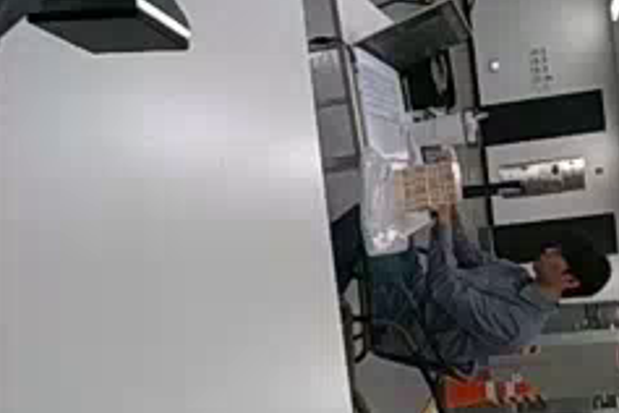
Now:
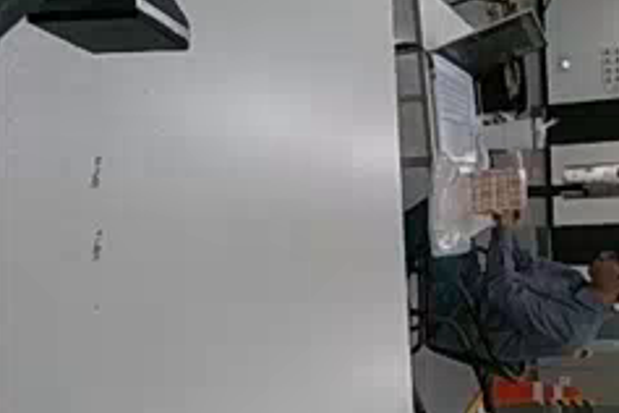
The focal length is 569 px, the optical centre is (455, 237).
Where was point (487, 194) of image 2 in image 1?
[420, 190]
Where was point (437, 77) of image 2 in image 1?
[360, 71]
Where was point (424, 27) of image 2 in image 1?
[343, 20]
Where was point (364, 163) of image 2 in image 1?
[279, 152]
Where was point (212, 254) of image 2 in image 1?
[94, 250]
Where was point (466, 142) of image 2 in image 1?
[396, 139]
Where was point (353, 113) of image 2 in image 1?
[263, 99]
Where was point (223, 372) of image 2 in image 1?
[117, 384]
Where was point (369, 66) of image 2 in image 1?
[278, 50]
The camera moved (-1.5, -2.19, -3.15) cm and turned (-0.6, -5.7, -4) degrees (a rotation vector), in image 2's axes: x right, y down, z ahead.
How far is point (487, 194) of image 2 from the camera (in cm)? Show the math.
Same point in image 1: (420, 190)
Lens distortion: small
Corrected for the turn = (420, 190) rotated by (0.6, 5.7, 4) degrees = (480, 184)
Parallax in y = 184 - 194 = -10 px
Pixels from centre = 184 - 237 = -53 px
Depth = (focal length * move down - pixels from centre * move ahead) / parallax = (569 * (-2.19) - (-53) * (-3.15)) / (-10) = (-1246.11 - 166.95) / (-10) = -1413.06 / (-10) = 141.3 cm
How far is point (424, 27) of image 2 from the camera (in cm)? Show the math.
Same point in image 1: (343, 20)
Lens distortion: small
Corrected for the turn = (343, 20) rotated by (0.6, 5.7, 4) degrees = (416, 11)
Parallax in y = 11 - 27 = -16 px
Pixels from centre = 11 - 237 = -226 px
Depth = (focal length * move down - pixels from centre * move ahead) / parallax = (569 * (-2.19) - (-226) * (-3.15)) / (-16) = (-1246.11 - 711.9) / (-16) = -1958.01 / (-16) = 122.4 cm
